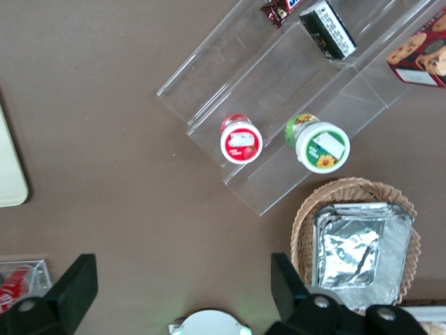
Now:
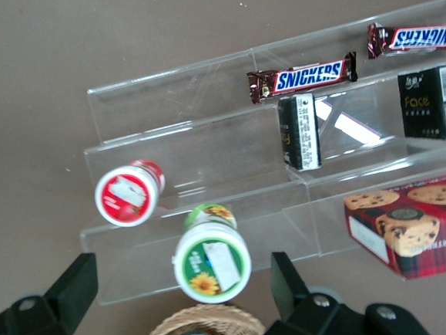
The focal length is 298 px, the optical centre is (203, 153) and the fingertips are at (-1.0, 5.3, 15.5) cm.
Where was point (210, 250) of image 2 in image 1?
[319, 141]
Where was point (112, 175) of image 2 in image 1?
[225, 136]
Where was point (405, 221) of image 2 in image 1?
[436, 52]
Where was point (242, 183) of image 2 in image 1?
[304, 91]
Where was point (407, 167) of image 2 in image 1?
[425, 5]
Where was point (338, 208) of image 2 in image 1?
[384, 67]
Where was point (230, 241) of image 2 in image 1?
[327, 129]
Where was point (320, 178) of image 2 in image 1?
[362, 55]
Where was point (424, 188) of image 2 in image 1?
[444, 17]
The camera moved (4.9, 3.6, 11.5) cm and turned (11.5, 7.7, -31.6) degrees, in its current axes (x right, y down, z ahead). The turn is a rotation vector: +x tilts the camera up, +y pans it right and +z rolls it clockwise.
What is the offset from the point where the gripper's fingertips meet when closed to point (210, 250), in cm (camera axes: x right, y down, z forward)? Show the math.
Match in image 1: (319, 141)
Lens distortion: small
With the camera's turn undone = (319, 141) rotated by (-11.5, -7.7, 31.6) degrees = (253, 249)
Shift in x = 253 - 210 = 43 px
Pixels from centre = 253 - 203 = 50 px
Depth = (focal length × move right - pixels from centre × move ahead) / shift = (298 × 4.9 - 50 × 11.5) / 43 = (1460.2 - 575) / 43 = 885.2 / 43 = 20.6 cm
Right of the camera = (x - centre x) × depth / focal length = (210 - 203) × 20.6 / 298 = 0.5 cm
Down from the camera = (y - centre y) × depth / focal length = (250 - 153) × 20.6 / 298 = 6.7 cm
Offset = (right, down, depth) - fingertips = (0.5, 6.7, 20.6) - (-1.0, 5.3, 15.5) = (1.5, 1.4, 5.1) cm
Would the fingertips close on that exact spot? no
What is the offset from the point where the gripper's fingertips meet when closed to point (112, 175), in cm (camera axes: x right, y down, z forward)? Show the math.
Match in image 1: (225, 136)
Lens distortion: small
With the camera's turn undone = (225, 136) rotated by (-11.5, -7.7, 31.6) degrees = (176, 197)
Shift in x = 176 - 112 = 64 px
Pixels from centre = 176 - 203 = -27 px
Depth = (focal length × move right - pixels from centre × move ahead) / shift = (298 × 4.9 - (-27) × 11.5) / 64 = (1460.2 - (-310.5)) / 64 = 1770.7 / 64 = 27.7 cm
Right of the camera ≈ -8.6 cm
Down from the camera ≈ 2.1 cm
Offset = (right, down, depth) - fingertips = (-8.6, 2.1, 27.7) - (-1.0, 5.3, 15.5) = (-7.6, -3.2, 12.2) cm
Would the fingertips close on that exact spot? no
